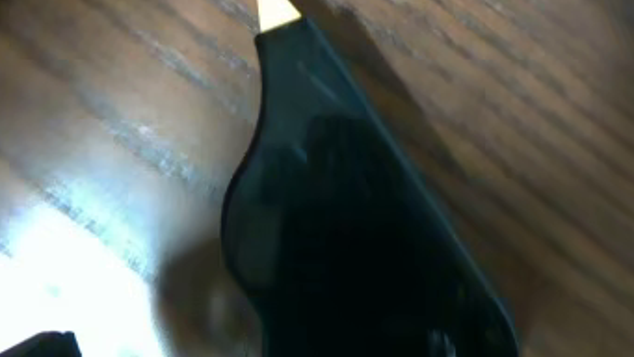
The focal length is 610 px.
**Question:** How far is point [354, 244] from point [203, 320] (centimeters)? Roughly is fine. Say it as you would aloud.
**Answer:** four centimetres

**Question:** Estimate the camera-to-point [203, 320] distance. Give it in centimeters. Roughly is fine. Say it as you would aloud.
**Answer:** twelve centimetres

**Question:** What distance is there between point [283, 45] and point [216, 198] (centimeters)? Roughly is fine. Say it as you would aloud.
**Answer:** three centimetres

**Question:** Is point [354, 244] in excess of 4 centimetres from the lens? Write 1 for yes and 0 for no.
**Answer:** 1

